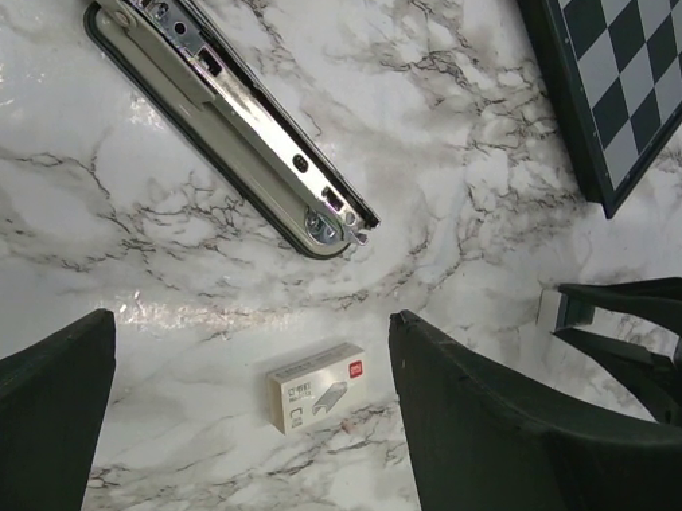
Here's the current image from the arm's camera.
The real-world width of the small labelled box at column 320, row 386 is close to 3 centimetres.
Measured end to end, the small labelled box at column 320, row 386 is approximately 5 centimetres.
